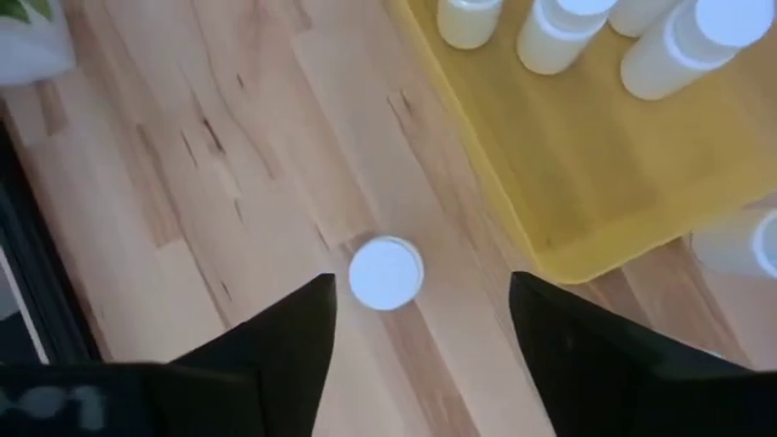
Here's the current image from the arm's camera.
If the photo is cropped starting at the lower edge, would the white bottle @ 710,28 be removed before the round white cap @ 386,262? No.
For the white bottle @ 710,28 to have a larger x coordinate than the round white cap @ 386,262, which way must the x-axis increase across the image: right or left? Right.
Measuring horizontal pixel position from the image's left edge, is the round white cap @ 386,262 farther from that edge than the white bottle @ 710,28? No.
